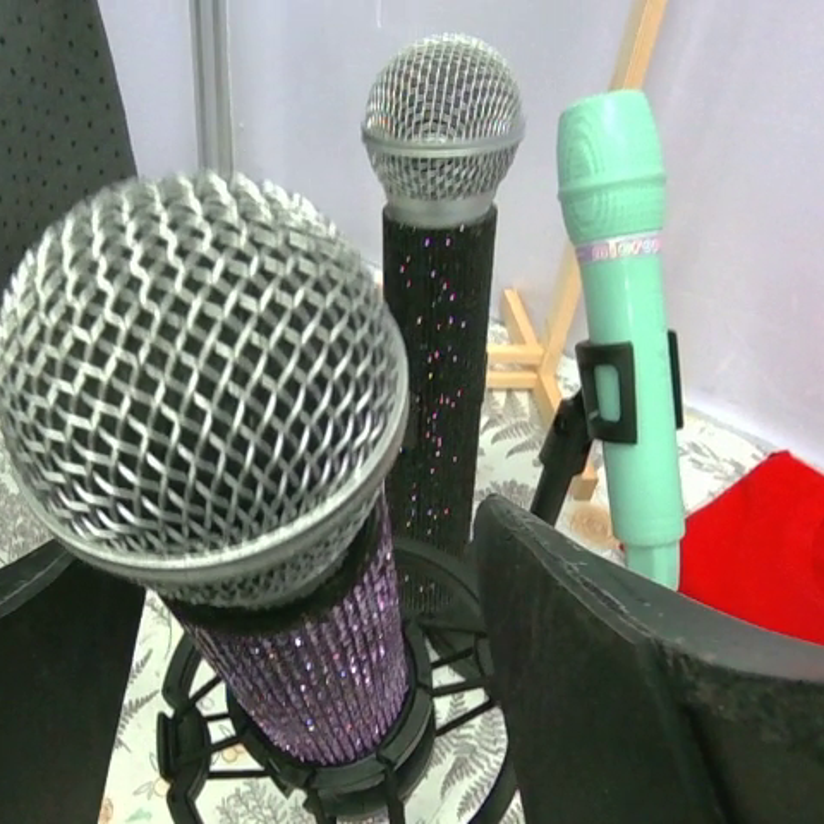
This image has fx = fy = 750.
Q1. State whether the mint-green microphone located at <611, 163> appears left or right of the gripper. Reply in plain English.
A1. In the photo, the mint-green microphone located at <611, 163> is found to the right of the gripper.

Q2. Is the glittery purple microphone located at <201, 352> positioned to the left or right of the gripper in this frame? Reply in plain English.
A2. Compared with the jaws, the glittery purple microphone located at <201, 352> is off to the left.

Q3. How much more forward travel do the fingers need to be level with the mint-green microphone located at <611, 163> (inches)? Roughly is fine. Reply in plain English.
A3. Looking down the gripper's axis, the fingertips are behind the mint-green microphone located at <611, 163> by 8 inches.

